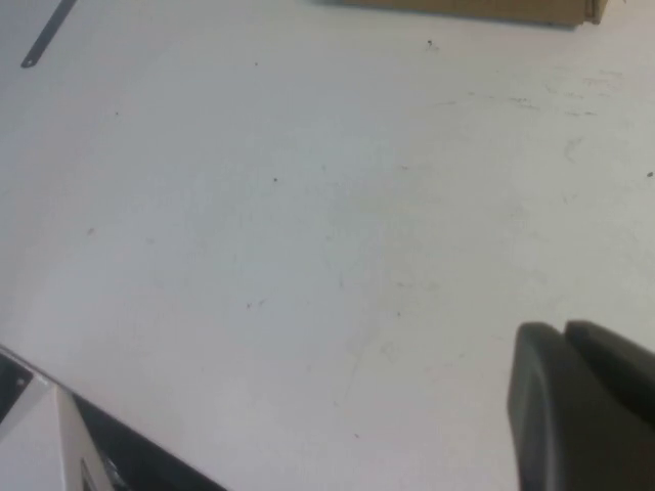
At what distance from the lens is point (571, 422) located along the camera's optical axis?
6.6cm

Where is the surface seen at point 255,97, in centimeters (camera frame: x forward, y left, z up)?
(61.7, 6.4, 15.5)

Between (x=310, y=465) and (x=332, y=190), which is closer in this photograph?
(x=310, y=465)

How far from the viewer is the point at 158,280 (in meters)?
0.538

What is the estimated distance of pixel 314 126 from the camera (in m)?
0.571

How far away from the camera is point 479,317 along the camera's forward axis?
1.405 ft

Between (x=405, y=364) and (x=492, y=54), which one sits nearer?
(x=405, y=364)

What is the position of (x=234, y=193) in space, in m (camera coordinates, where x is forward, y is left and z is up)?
(0.561, 0.077, 0.053)

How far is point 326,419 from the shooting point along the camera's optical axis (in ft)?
1.390

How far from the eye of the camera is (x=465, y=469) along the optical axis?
0.379m

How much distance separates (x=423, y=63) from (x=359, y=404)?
322 millimetres

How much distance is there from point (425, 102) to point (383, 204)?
110mm

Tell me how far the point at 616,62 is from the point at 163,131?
16.63 inches

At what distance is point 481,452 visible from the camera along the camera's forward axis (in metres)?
0.380

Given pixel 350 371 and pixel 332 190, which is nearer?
pixel 350 371

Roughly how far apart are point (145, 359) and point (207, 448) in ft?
0.322

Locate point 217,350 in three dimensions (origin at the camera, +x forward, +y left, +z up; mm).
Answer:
(482, 79, -76)

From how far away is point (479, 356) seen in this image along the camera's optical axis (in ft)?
1.356

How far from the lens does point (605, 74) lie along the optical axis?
0.498m

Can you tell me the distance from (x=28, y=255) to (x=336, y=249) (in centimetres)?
31.9

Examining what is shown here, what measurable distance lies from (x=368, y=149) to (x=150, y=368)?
0.846 feet
